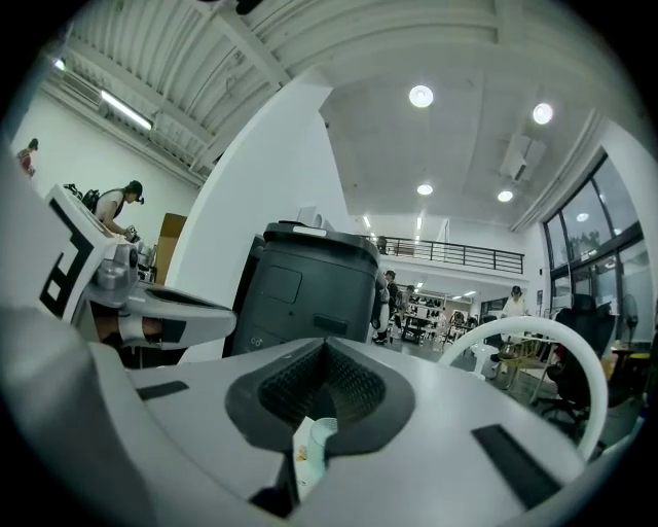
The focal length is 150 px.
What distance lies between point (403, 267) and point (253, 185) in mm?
5465

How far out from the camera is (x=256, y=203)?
1.939 ft

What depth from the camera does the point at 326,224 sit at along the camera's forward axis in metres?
2.35

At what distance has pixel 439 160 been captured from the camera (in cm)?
332.4

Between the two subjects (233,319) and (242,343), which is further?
(242,343)

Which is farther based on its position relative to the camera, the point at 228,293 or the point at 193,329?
the point at 228,293

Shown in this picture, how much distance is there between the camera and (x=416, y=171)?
12.938 ft

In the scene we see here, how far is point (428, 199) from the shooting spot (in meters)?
4.61

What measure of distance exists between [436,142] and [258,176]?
468.5 centimetres

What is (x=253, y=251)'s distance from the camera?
0.90 metres

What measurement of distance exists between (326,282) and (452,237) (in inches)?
234.43

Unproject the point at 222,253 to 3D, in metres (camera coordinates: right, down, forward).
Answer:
(-0.384, -0.028, 0.500)

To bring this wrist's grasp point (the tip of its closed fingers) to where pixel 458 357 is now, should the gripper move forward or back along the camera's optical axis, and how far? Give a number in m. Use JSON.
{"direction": "forward", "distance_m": 0.030}

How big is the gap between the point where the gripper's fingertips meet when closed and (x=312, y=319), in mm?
438

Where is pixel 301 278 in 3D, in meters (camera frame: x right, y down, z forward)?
(-0.098, 0.062, 0.560)

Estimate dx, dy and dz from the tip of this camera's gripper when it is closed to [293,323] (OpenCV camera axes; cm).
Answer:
(-11.7, 16.8, 41.5)

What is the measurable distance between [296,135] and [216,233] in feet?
2.16

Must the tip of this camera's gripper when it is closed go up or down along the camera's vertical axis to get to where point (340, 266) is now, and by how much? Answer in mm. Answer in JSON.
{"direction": "up", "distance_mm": 36}

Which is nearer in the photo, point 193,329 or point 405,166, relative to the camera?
point 193,329

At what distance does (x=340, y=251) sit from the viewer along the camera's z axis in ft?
1.81

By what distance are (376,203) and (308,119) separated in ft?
17.88

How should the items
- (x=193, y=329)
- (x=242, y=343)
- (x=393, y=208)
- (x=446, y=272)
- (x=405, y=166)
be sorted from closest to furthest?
(x=193, y=329), (x=242, y=343), (x=405, y=166), (x=446, y=272), (x=393, y=208)

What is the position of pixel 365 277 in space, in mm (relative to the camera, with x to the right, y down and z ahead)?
(134, 58, 555)

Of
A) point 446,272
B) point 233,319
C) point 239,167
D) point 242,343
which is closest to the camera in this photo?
point 233,319

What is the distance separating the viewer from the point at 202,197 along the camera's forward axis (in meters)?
0.47

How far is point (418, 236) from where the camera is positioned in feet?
17.43

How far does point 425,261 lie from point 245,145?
18.265ft
